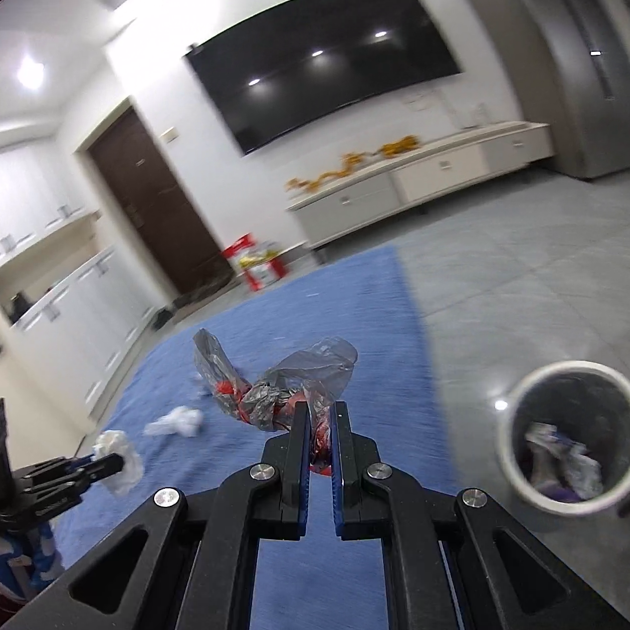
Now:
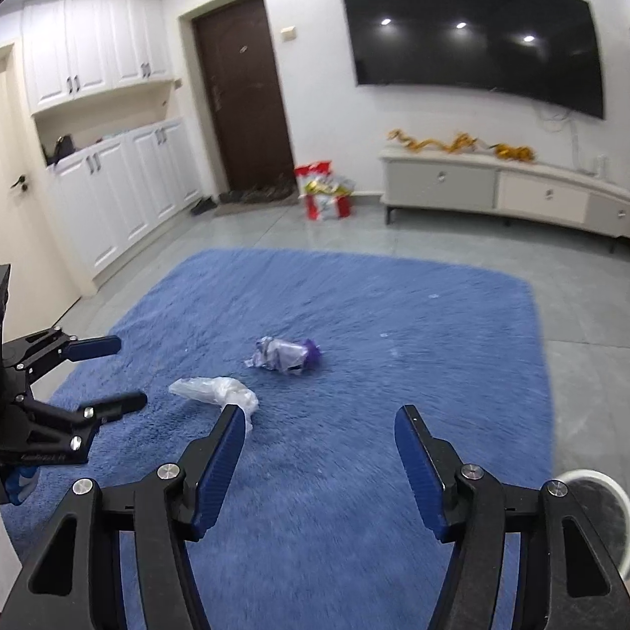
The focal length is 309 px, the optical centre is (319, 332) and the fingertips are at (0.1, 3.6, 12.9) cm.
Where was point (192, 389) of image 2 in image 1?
[159, 426]
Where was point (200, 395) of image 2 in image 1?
[166, 428]
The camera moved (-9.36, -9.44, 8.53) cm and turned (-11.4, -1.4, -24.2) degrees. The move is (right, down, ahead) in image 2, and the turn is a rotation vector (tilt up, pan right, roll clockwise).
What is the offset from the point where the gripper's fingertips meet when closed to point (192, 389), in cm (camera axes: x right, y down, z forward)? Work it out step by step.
Same point in image 1: (159, 426)
Lens distortion: large, but it mostly cancels out here
Corrected for the turn = (159, 426) rotated by (11.4, 1.4, 24.2) degrees = (160, 294)
Disparity in y = 294 - 389 = -95 px
Pixels from centre = 294 - 332 = -38 px
Depth = (focal length * move down - pixels from centre * move ahead) / disparity = (309 * (-9.44) - (-38) * 8.53) / (-95) = (-2916.96 - (-324.14)) / (-95) = -2592.82 / (-95) = 27.3 cm
Right of the camera ~ -12.1 cm
Down from the camera ~ 5.5 cm
Offset = (right, down, depth) - fingertips = (-12.1, 5.5, 27.3) - (0.1, 3.6, 12.9) = (-12.2, 1.9, 14.4) cm
Between the fingers? no
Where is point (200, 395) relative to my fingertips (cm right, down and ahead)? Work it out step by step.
Same point in image 1: (166, 428)
Lens distortion: large, but it mostly cancels out here
Corrected for the turn = (166, 428) rotated by (11.4, 1.4, 24.2) degrees = (166, 298)
Disparity in y = 298 - 395 = -97 px
Pixels from centre = 298 - 332 = -34 px
Depth = (focal length * move down - pixels from centre * move ahead) / disparity = (309 * (-9.44) - (-34) * 8.53) / (-97) = (-2916.96 - (-290.02)) / (-97) = -2626.94 / (-97) = 27.1 cm
Right of the camera ~ -11.2 cm
Down from the camera ~ 5.9 cm
Offset = (right, down, depth) - fingertips = (-11.2, 5.9, 27.1) - (0.1, 3.6, 12.9) = (-11.3, 2.3, 14.2) cm
Between the fingers? no
